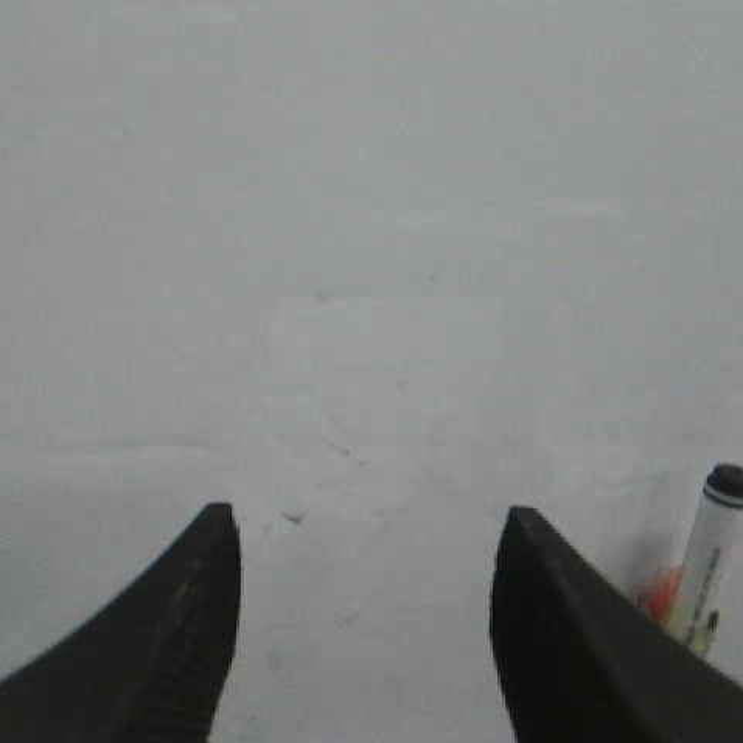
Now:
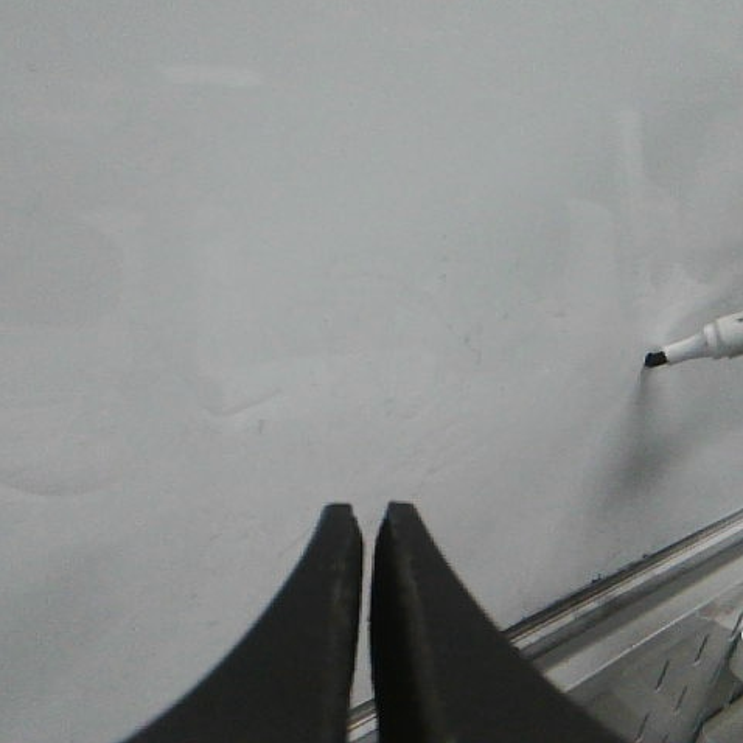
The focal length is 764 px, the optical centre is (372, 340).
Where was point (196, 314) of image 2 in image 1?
[596, 428]
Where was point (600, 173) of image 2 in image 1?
out of view
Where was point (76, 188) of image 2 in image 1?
[541, 352]
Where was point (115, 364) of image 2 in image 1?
[544, 454]
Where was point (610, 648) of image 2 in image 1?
out of view
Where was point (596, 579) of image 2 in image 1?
out of view
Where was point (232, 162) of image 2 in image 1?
[632, 336]
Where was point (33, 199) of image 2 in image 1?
[518, 358]
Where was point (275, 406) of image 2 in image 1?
[641, 495]
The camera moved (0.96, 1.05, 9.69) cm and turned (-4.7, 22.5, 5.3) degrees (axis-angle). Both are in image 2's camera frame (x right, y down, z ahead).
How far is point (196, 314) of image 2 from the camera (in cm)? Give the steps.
Same point in image 1: (596, 428)
Lens distortion: small
Corrected for the turn = (596, 428) rotated by (4.7, -22.5, -5.3) degrees = (293, 356)
Shift in x = 293 - 196 = 97 px
Pixels from centre = 293 - 372 = -79 px
Depth = (focal length × move right - pixels from centre × move ahead) / shift = (764 × 0.96 - (-79) × 9.69) / 97 = (733.44 - (-765.51)) / 97 = 1498.95 / 97 = 15.5 cm
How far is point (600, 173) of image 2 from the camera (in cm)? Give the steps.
Same point in image 1: out of view, so can't triangulate
Estimated depth ≈ 21.8 cm
